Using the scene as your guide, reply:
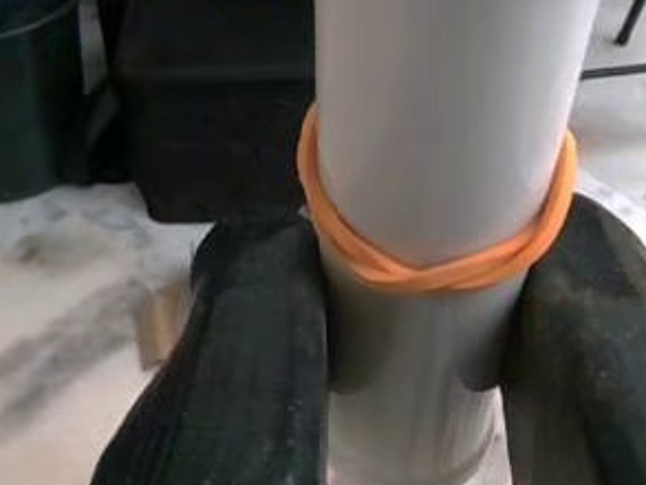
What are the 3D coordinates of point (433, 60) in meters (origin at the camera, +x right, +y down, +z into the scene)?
(0.008, -0.013, 0.063)

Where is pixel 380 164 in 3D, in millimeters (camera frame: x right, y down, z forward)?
(5, -6, 70)

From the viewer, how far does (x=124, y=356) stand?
41.34 inches

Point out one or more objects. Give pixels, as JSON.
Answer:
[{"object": "orange rubber band", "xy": [442, 272]}]

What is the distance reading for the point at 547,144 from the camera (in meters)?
0.074

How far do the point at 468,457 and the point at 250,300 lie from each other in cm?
5.0

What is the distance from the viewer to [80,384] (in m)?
1.017

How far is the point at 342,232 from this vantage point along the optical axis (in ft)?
0.250

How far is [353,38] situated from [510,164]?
0.63 inches

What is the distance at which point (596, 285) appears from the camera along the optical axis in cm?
7.6

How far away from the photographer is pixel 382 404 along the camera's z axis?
93mm

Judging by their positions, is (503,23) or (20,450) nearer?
(503,23)

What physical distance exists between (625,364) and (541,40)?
0.025 m

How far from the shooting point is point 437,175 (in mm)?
68

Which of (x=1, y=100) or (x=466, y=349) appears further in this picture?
(x=1, y=100)

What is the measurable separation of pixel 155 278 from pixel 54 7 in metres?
0.364

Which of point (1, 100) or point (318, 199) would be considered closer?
point (318, 199)

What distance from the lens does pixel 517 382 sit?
0.084 metres
